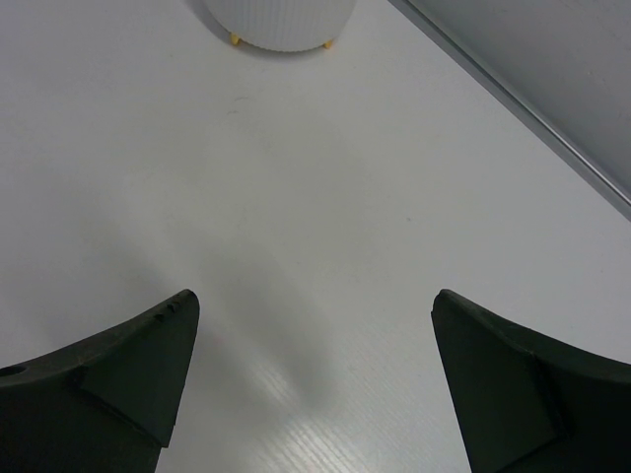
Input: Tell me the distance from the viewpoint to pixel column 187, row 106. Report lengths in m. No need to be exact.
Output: 0.32m
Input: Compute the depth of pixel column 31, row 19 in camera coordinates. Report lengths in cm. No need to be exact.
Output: 32cm
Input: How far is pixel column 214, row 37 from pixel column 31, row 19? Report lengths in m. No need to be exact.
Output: 0.15m
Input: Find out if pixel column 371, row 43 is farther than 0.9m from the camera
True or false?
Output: False
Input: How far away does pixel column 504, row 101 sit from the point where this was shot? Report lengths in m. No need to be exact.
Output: 0.43m
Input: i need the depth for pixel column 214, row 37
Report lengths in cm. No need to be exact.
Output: 35cm
